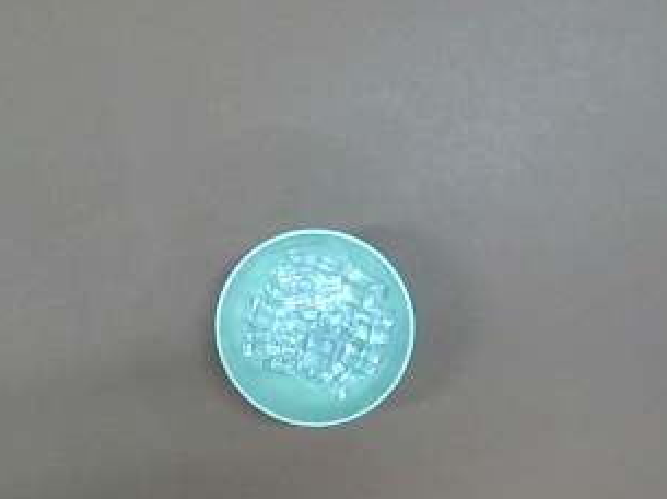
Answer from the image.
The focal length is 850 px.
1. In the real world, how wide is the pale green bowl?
0.134 m
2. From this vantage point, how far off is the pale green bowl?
0.598 m
